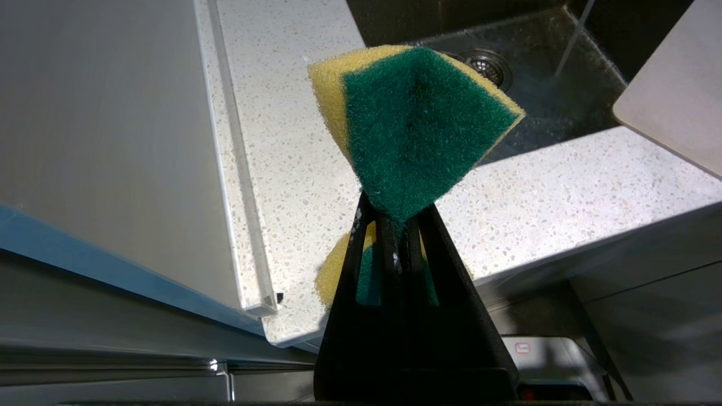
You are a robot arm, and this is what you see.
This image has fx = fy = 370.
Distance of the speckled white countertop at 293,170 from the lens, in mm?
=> about 355 millimeters
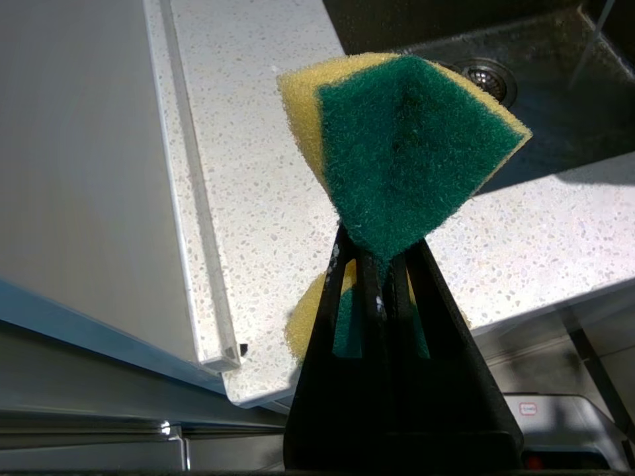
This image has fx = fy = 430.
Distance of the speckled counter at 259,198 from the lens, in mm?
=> about 357 millimeters
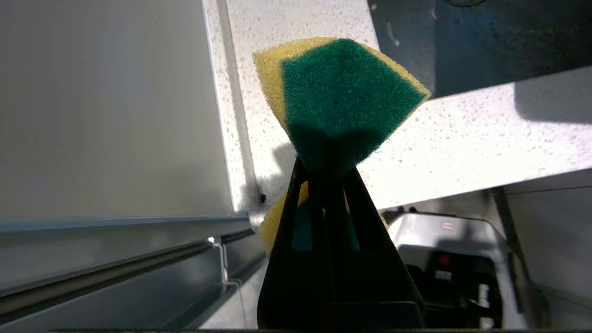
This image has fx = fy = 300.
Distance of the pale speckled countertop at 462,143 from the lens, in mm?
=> about 299 millimeters
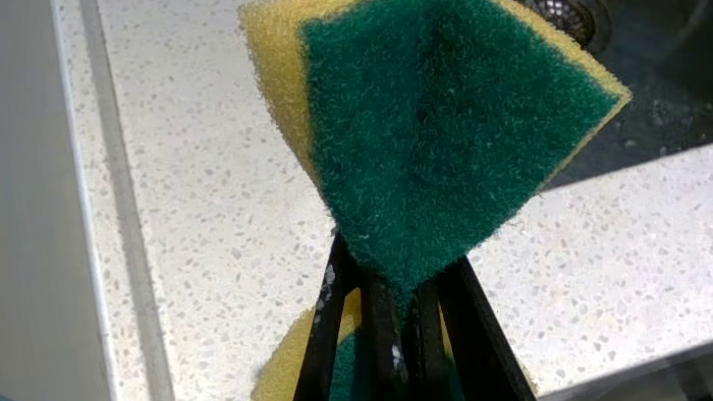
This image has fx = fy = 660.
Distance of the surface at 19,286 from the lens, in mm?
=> about 199 millimeters
